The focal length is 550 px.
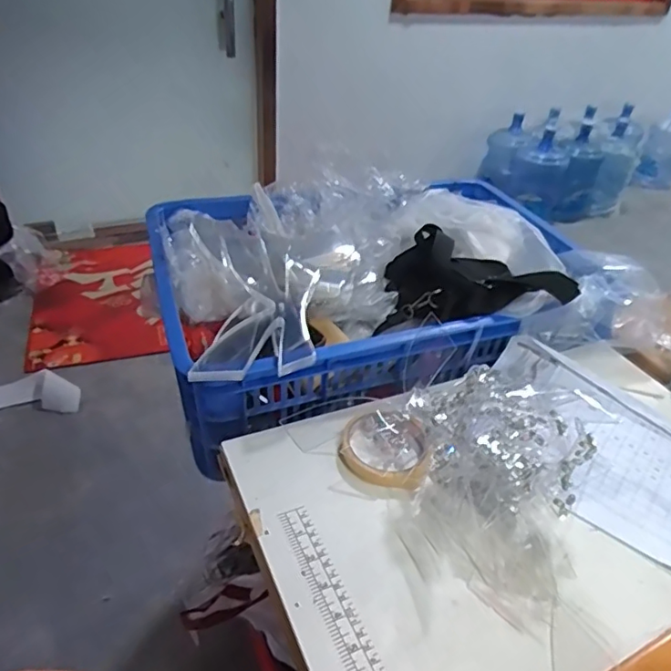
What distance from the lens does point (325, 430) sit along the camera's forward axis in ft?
1.856

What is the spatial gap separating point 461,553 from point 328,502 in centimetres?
12.2

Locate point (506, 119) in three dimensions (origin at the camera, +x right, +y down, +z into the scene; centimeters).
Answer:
(83.1, -104.8, 267.0)

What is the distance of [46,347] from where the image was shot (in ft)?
5.480

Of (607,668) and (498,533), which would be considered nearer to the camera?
(607,668)

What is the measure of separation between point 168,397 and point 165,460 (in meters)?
0.208

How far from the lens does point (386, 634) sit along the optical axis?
1.342 feet

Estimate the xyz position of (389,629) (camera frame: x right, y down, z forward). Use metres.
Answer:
(0.041, 0.221, 0.413)

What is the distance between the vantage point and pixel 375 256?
73.3 centimetres

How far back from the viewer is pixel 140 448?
1.483 meters

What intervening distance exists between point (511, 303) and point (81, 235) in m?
1.966

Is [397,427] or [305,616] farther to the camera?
[397,427]

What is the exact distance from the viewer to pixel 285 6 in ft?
5.864

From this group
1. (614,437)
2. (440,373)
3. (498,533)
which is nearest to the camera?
(498,533)

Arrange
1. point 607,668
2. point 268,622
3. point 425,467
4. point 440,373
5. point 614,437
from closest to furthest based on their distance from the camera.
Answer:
point 607,668
point 425,467
point 614,437
point 440,373
point 268,622

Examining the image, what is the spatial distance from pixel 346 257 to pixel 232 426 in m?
0.274

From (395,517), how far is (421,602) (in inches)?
3.15

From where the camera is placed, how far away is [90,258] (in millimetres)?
2100

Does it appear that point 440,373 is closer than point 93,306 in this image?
Yes

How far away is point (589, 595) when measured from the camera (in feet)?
1.451

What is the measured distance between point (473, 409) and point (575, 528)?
0.463 ft

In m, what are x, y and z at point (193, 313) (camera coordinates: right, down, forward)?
(-0.171, -0.027, 0.662)

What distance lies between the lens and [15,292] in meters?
1.802
